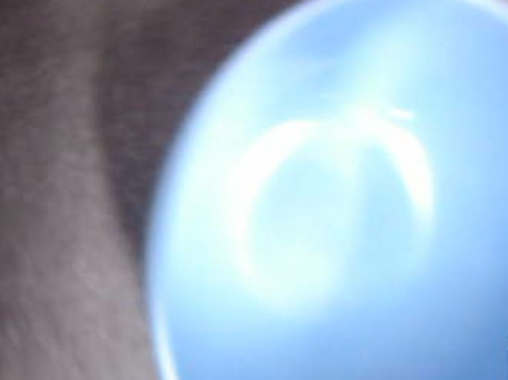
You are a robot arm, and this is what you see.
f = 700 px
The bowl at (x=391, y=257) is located 11.2 centimeters from the end effector's fingertips.
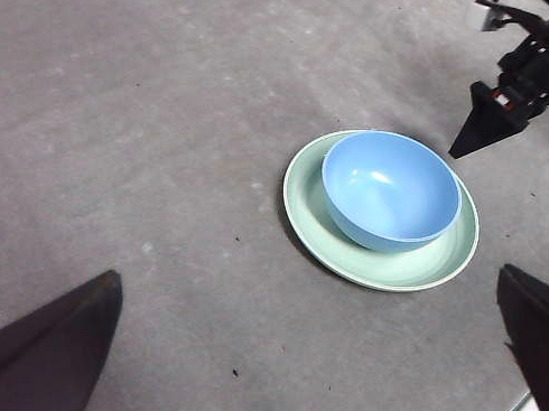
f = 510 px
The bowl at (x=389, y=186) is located 42.4 centimeters from the end effector's fingertips.
